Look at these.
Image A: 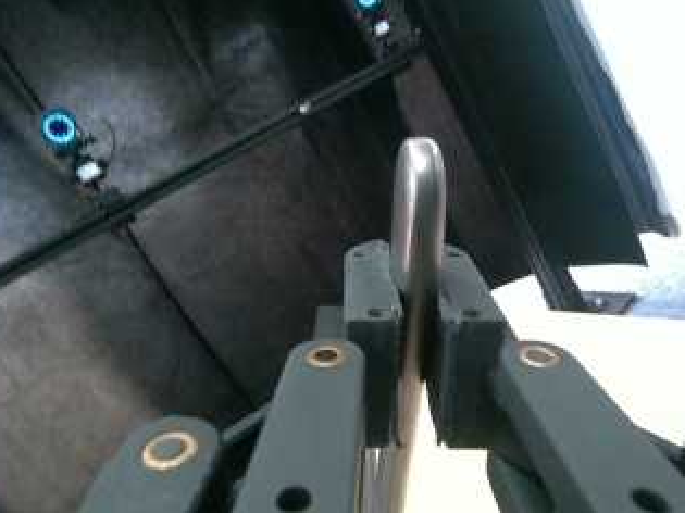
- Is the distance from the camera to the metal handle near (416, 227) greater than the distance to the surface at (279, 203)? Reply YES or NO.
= NO
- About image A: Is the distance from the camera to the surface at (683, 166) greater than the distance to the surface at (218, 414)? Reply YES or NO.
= YES
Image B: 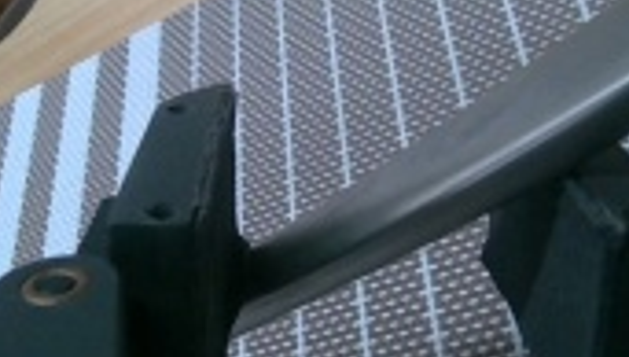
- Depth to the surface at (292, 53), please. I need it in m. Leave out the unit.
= 0.18
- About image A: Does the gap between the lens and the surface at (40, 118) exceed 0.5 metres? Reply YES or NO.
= YES
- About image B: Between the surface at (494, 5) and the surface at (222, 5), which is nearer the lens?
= surface at (494, 5)
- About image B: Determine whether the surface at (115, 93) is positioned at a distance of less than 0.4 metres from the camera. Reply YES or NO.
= YES
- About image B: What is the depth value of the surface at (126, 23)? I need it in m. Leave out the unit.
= 0.23
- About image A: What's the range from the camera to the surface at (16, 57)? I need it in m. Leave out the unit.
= 1.10
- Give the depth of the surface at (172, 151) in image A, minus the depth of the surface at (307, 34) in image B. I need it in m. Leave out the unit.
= 1.05
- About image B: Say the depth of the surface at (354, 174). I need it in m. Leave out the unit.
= 0.16
